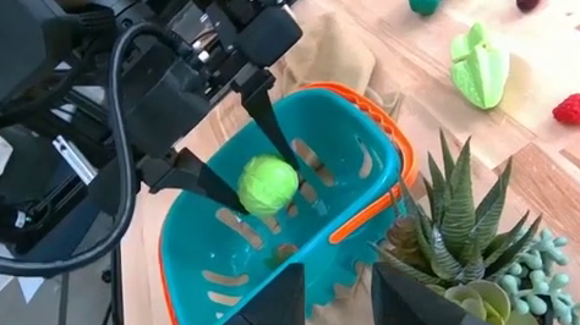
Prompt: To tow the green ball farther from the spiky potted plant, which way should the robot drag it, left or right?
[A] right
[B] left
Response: B

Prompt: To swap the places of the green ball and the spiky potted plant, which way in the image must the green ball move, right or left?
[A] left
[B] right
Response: B

